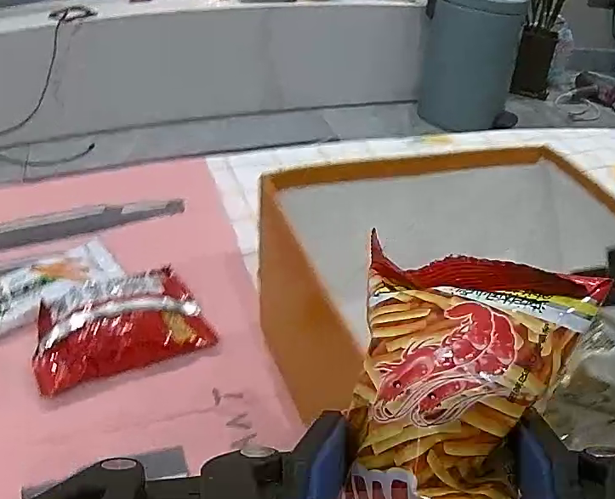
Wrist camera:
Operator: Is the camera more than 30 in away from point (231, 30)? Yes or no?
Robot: yes
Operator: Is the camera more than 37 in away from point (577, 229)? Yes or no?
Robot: no
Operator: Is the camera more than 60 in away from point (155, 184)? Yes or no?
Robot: no
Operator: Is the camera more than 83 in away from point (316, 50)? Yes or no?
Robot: no
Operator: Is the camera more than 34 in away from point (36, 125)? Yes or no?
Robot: yes
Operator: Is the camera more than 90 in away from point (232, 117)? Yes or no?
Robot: no
